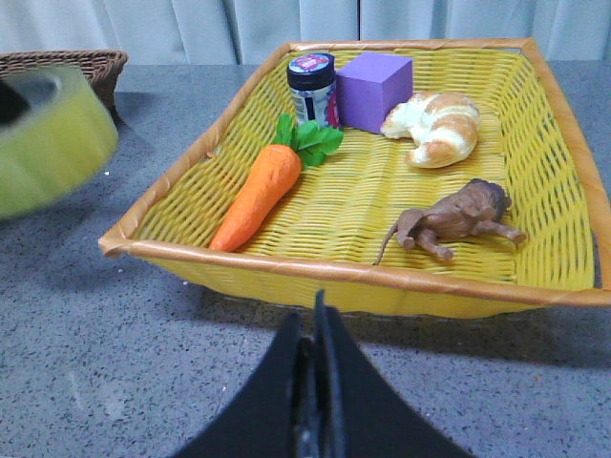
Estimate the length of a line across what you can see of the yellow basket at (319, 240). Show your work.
Real span ≈ 29.9 cm
Opposite edges: (154, 184), (598, 176)
Apparent span = √((598 - 154)² + (184 - 176)²) = 444 px
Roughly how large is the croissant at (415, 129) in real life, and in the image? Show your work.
Real span ≈ 9.5 cm
Opposite edges: (381, 129), (478, 129)
Apparent span = 478 - 381 = 97 px
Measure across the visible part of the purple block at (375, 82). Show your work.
Real span ≈ 8.6 cm
Opposite edges: (375, 52), (375, 132)
Apparent span = 132 - 52 = 80 px
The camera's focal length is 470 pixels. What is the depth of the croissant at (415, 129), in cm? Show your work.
Distance = focal length × real span / apparent span = 470 × 9.5 / 97 = 46.0 cm
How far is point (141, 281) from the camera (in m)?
0.360
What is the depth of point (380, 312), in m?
0.299
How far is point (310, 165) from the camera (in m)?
0.460
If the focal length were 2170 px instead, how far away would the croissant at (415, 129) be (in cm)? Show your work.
Distance = focal length × real span / apparent span = 2170 × 9.5 / 97 = 212.5 cm
